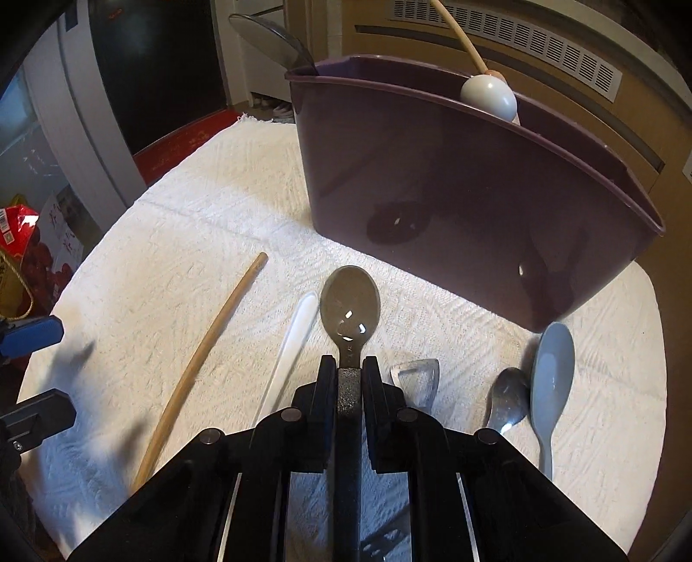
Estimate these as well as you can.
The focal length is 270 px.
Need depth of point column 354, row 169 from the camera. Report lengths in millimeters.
Approximately 116 mm
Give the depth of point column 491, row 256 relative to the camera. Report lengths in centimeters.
Approximately 11.4 cm
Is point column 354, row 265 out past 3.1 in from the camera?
Yes
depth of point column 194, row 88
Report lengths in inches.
Approximately 52.1 in
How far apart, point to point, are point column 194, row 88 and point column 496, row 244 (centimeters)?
Approximately 231.0 cm
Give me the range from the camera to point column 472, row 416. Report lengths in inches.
Approximately 4.5 in
